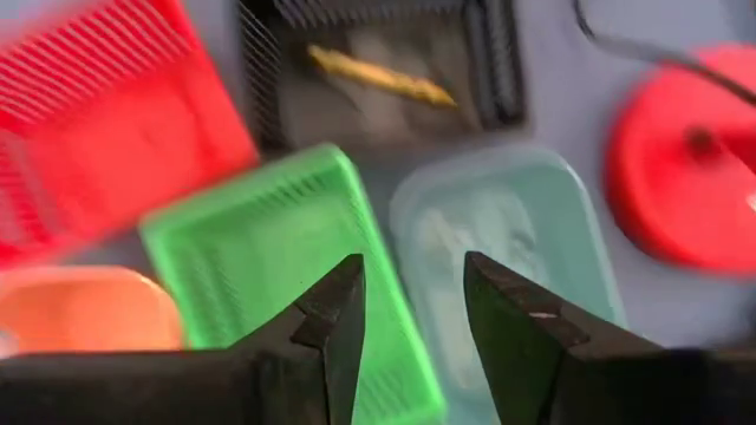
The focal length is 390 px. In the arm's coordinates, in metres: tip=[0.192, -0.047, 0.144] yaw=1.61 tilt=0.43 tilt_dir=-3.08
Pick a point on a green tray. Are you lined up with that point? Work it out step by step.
Green tray: pixel (245, 242)
Spot straight below the gripper: (393, 253)
Gap right in the image ≈ -0.099 m
Gap up in the image ≈ 0.007 m
Image right, in the arm's axes = (cos(yaw), sin(yaw)) = (cos(1.61), sin(1.61)) = (-0.039, 0.999)
Image up, in the arm's axes = (-sin(yaw), cos(yaw)) = (-0.999, -0.039)
Move = gap right * image right + gap up * image up = -0.099 * (-0.039, 0.999) + 0.007 * (-0.999, -0.039) = (-0.003, -0.099) m
Target = tip + move = (0.192, -0.047) + (-0.003, -0.099) = (0.189, -0.146) m
Length of the move = sqrt((-0.003)^2 + (-0.099)^2) = 0.099 m
Lined up (within 0.02 m)? 0.099 >= 0.02, so no
